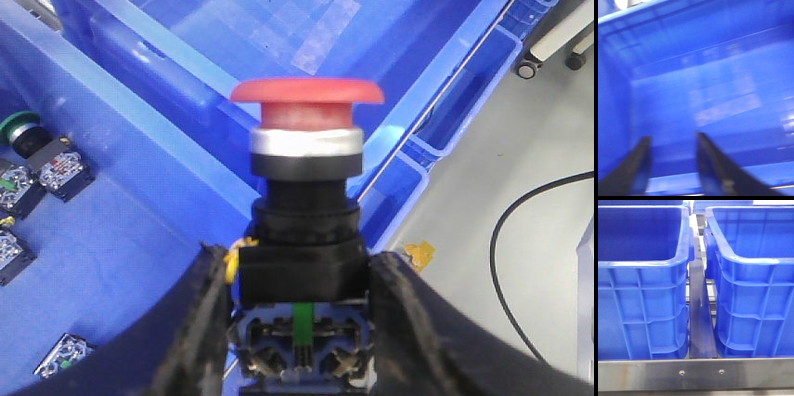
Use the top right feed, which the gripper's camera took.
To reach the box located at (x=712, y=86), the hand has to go right.
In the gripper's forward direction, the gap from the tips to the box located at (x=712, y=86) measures 33 cm.
